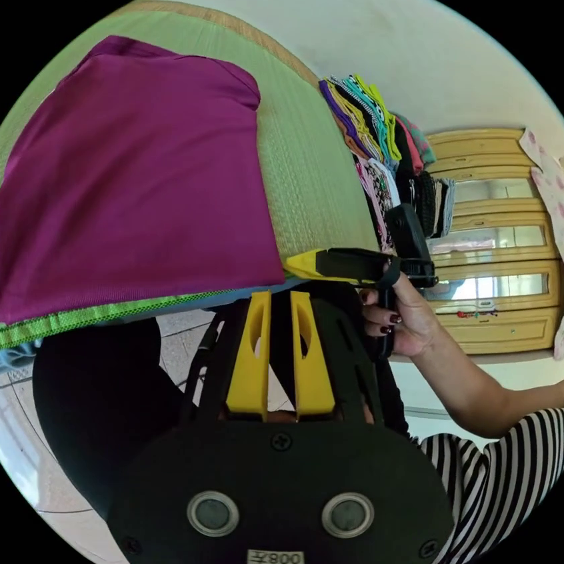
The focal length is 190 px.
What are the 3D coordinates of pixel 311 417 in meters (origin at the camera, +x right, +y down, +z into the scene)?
(0.011, 0.049, 0.057)

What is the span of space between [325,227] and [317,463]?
1.374 ft

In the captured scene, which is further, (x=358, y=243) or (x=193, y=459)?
(x=358, y=243)

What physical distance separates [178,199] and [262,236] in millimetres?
110

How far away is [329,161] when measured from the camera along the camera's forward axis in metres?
0.513

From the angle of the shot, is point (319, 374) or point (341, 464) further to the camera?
point (319, 374)

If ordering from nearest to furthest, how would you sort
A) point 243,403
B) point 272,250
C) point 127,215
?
point 243,403
point 127,215
point 272,250

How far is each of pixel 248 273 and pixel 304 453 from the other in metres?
0.186

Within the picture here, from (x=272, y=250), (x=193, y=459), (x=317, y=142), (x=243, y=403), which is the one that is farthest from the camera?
(x=317, y=142)

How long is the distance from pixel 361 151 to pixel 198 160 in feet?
2.979

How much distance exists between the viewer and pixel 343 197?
536 mm

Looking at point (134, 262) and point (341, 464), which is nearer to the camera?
point (341, 464)

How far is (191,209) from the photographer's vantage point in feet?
0.549

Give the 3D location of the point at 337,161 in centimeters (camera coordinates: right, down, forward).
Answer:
(18.7, -41.8, 56.4)

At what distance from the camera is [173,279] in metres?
0.148

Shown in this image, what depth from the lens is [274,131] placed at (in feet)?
1.038

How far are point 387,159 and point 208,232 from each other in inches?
45.13

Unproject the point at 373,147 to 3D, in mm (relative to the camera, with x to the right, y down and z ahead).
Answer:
(441, -669, 732)

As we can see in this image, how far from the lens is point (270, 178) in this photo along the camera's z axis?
28.4 cm

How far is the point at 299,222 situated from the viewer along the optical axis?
326 millimetres

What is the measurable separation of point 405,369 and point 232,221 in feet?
6.574

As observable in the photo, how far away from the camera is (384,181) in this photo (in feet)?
2.383

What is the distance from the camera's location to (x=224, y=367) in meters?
0.072
